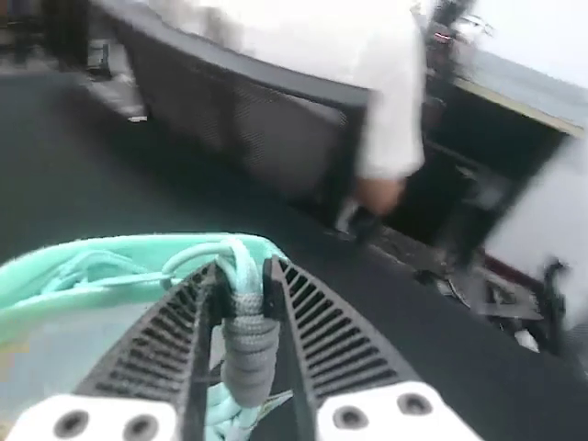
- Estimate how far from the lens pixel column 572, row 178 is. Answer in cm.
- 150.9 cm
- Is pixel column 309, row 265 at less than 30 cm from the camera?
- No
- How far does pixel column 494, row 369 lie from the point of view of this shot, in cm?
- 38.8 cm
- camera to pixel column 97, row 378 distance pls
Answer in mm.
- 81 mm
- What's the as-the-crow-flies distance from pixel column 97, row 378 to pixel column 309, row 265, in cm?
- 37.3 cm
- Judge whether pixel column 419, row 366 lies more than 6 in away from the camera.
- Yes
